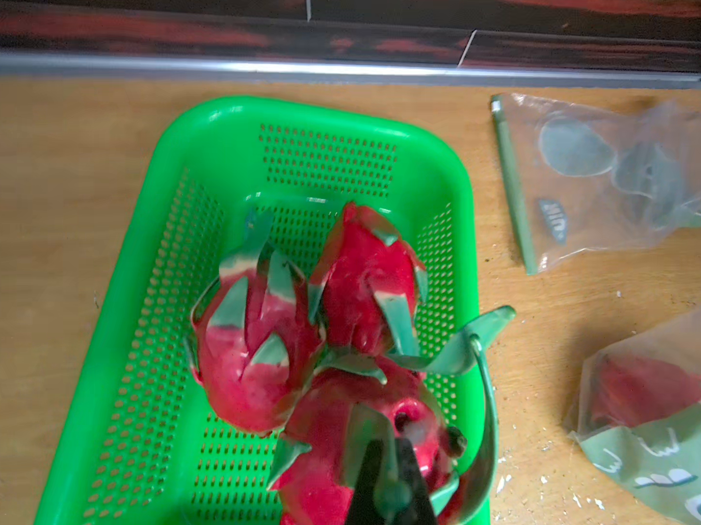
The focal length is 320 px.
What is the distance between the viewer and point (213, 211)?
1.065 feet

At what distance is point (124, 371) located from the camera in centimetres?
23.4

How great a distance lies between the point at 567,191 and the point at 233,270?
15.97 inches

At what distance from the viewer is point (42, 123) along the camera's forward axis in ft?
1.294

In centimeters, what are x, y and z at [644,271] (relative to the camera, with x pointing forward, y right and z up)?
(38.6, 38.4, -1.0)

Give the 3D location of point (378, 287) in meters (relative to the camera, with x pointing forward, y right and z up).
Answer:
(0.247, 0.023, -0.018)

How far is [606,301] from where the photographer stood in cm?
36.7

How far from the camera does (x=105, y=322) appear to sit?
9.13 inches

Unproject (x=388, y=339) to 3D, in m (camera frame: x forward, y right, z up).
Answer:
(0.240, 0.030, -0.055)

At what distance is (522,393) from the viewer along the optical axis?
12.79 inches

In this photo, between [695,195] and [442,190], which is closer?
[442,190]

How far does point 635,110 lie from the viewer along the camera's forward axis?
0.474 meters

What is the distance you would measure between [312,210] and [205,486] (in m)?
0.255

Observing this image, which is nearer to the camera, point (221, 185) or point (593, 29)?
point (221, 185)

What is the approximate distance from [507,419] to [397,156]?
0.272m

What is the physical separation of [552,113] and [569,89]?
75mm

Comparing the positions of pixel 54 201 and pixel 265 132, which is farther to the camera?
pixel 54 201

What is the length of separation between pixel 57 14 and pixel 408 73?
1.310 feet

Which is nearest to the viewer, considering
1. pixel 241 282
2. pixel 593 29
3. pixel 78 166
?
pixel 241 282

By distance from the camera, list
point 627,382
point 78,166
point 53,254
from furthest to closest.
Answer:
point 78,166 → point 53,254 → point 627,382

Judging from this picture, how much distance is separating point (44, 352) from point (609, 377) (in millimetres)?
518

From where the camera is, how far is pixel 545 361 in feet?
1.107

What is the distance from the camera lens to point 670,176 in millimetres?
375
